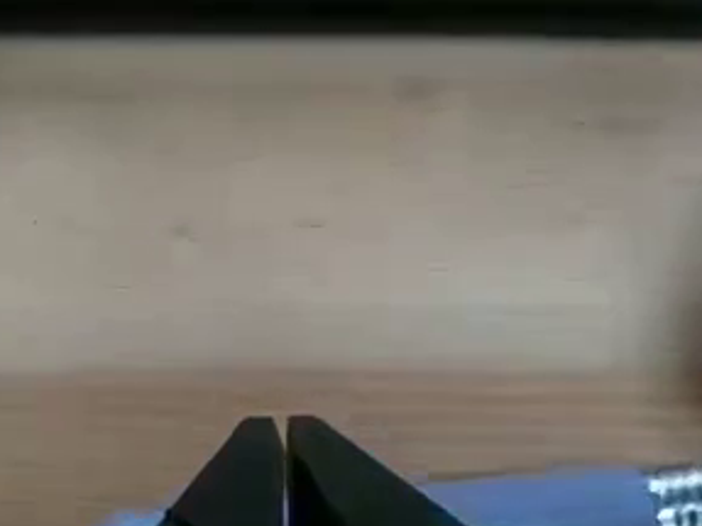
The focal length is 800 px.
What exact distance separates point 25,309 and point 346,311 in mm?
58

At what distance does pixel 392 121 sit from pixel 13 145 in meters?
0.074

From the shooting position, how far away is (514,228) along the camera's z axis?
155 millimetres

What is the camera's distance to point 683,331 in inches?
5.94

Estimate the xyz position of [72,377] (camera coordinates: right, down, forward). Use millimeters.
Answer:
(-49, 20, 133)

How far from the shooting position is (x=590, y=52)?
16.9 cm

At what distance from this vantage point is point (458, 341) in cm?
14.5

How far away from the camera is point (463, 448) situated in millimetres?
138

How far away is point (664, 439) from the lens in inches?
5.64

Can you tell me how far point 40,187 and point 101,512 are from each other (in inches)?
2.45

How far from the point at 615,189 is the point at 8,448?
120 mm

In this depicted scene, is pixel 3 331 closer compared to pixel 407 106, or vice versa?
pixel 3 331

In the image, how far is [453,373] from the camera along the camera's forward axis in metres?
0.143

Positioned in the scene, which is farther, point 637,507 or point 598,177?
point 598,177

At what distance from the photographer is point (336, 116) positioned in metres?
0.158

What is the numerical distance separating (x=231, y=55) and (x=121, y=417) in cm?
7.5

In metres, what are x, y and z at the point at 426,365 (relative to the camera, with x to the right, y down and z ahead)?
(0.013, 0.018, 0.143)

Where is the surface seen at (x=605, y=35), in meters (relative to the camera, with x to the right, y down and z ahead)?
(0.049, -0.044, 0.170)

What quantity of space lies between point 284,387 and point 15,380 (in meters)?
0.048

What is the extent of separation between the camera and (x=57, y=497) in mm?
126

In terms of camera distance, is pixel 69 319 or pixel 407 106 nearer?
pixel 69 319
